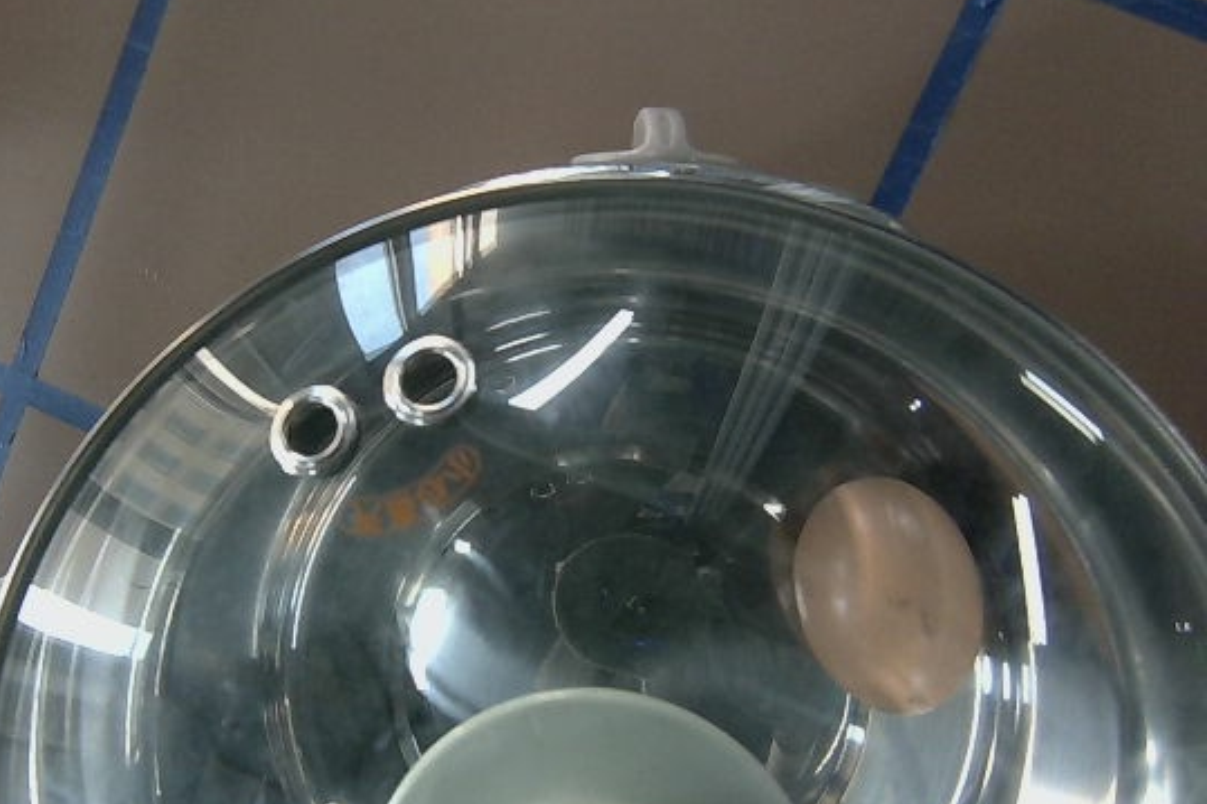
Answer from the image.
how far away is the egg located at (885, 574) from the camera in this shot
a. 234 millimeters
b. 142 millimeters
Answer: a. 234 millimeters
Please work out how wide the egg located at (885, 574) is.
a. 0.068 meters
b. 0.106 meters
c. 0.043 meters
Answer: c. 0.043 meters
